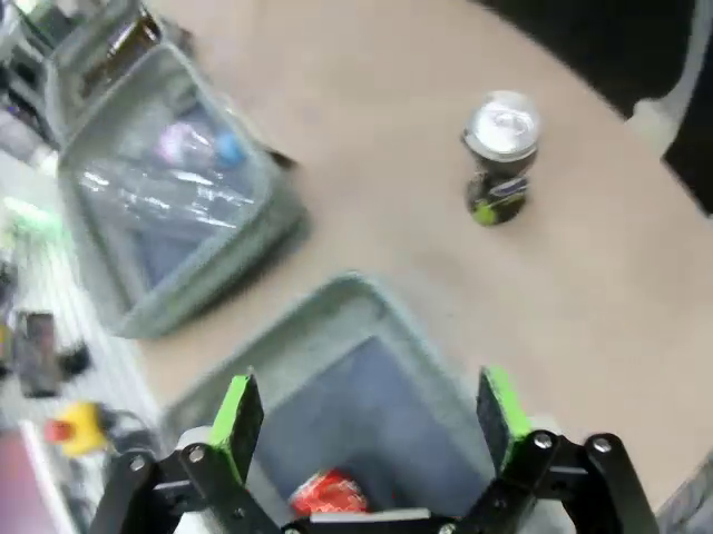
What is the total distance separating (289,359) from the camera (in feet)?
1.166

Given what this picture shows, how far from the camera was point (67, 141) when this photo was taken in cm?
40.0

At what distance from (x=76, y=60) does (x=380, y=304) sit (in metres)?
0.736

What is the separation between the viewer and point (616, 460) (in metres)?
0.078

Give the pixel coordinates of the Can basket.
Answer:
(348, 293)

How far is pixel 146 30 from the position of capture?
49.0 centimetres

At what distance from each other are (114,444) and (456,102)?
0.662m

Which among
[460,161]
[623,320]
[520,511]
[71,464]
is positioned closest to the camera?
[520,511]

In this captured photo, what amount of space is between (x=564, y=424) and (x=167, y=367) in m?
0.396

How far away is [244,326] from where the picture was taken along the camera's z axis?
38.8 centimetres

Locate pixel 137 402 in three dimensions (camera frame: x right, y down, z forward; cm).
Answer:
(-33.5, 19.3, 53.3)

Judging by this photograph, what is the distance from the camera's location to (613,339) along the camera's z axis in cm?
32.2

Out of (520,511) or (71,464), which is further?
(71,464)

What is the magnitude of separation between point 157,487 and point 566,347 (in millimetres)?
345

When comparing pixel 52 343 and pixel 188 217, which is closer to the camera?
pixel 188 217

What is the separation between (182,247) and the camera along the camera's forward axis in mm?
417

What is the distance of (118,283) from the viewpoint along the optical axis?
392 millimetres

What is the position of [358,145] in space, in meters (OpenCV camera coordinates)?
(0.001, -0.141, 0.421)
